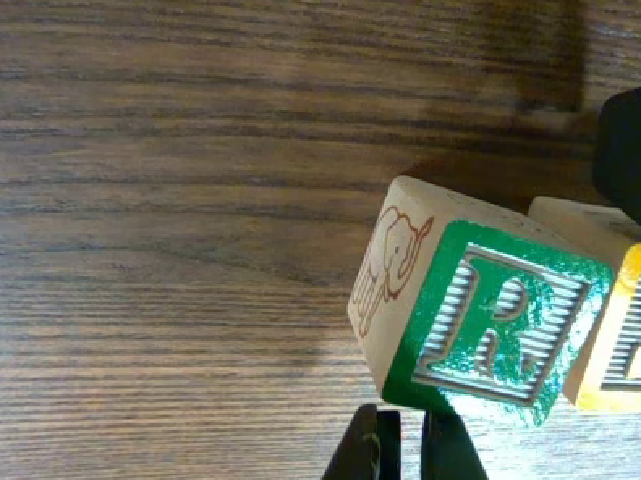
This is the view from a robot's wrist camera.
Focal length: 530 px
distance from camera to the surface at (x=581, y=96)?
That's 3.9 in.

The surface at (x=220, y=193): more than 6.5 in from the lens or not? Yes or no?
No

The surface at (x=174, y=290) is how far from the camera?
Maybe 4.0 in.

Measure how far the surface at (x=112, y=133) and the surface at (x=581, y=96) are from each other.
It's about 3.4 in.

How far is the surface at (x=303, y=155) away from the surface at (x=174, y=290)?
1.4 in or so.

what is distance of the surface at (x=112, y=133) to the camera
I'd estimate 3.6 in.

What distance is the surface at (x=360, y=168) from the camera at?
It's roughly 3.8 in from the lens.

